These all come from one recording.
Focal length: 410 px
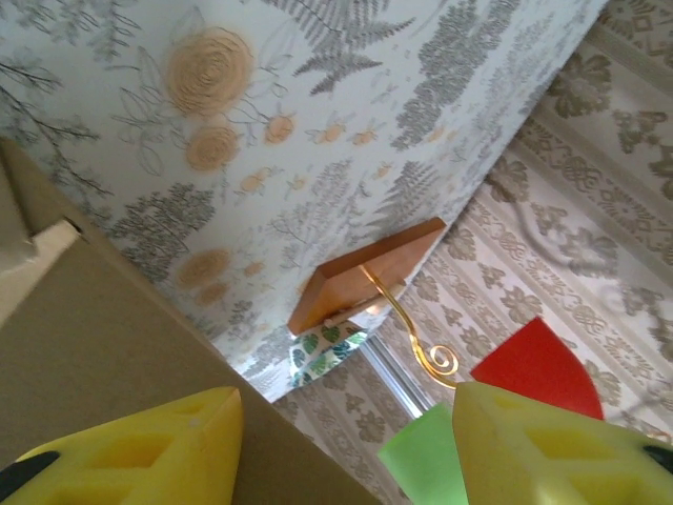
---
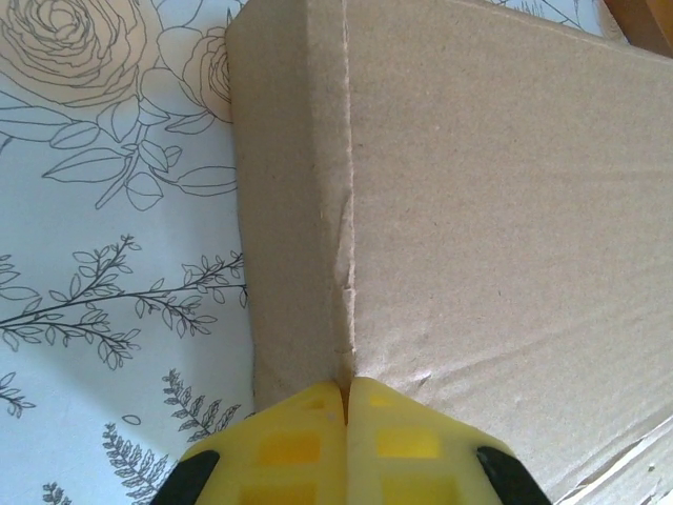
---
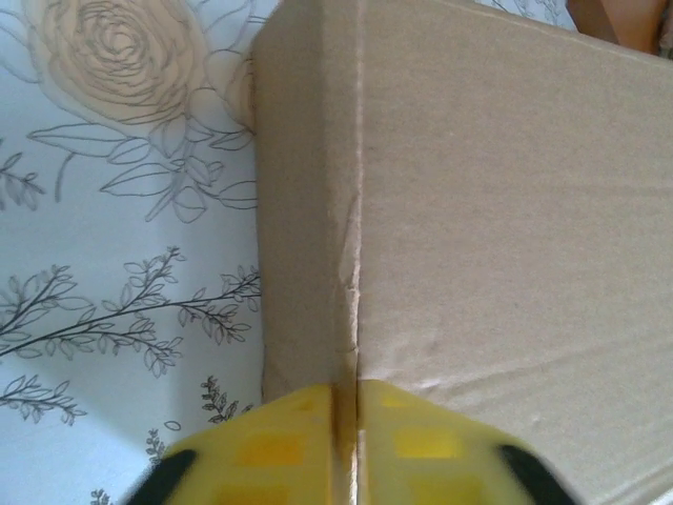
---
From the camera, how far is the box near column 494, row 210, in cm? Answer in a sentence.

The distance from the camera to the box near column 494, row 210 comes out to 15.0 centimetres.

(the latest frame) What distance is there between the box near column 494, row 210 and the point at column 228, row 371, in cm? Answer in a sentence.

The vector from the box near column 494, row 210 to the point at column 228, row 371 has a length of 10.7 centimetres.

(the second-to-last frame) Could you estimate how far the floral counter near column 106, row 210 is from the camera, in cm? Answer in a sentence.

The distance from the camera to the floral counter near column 106, row 210 is 10.3 centimetres.

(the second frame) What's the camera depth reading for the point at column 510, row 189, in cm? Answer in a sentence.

From the lens, the point at column 510, row 189 is about 15.3 centimetres away.

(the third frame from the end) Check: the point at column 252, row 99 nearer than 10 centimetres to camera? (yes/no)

no

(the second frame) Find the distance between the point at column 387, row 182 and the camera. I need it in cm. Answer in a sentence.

The photo places the point at column 387, row 182 at a depth of 11.8 centimetres.

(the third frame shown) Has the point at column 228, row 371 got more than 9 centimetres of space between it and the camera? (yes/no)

yes

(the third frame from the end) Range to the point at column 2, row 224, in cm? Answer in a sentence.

The camera is separated from the point at column 2, row 224 by 12.8 centimetres.

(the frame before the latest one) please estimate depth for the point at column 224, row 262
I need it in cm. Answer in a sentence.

The distance between the lens and the point at column 224, row 262 is 12.3 centimetres.

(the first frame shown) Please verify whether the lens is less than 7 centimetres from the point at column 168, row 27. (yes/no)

no

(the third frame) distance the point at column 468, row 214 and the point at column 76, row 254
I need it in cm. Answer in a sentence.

Taking depth into account, the point at column 468, row 214 and the point at column 76, row 254 are 11.7 centimetres apart.

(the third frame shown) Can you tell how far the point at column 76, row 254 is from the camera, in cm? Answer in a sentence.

From where the picture was taken, the point at column 76, row 254 is about 9.7 centimetres away.

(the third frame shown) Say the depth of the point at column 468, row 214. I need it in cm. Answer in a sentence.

The point at column 468, row 214 sits 14.2 centimetres from the camera.

